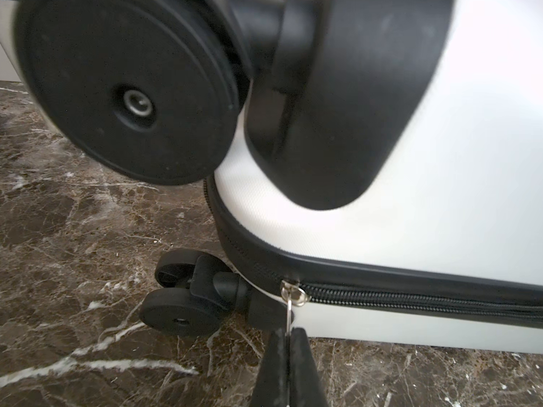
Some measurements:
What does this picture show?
A close-up of the wheeled end of a white suitcase with a black zipper, with a dark gripper tip near the zipper's metal ring.

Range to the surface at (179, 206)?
11.2 inches

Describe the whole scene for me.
A white suitcase with black trim lies on its side on a dark brown stone-look surface with pale veins. Its black wheels are on the left, one of them very close to the camera, and a black zipper runs along the lower part of the case. A dark pointed gripper reaches up from the bottom edge, its tip near a metal ring at the zipper.

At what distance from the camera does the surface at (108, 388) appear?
6.9 inches

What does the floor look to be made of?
It looks like polished brown marble or a marble-look tile.

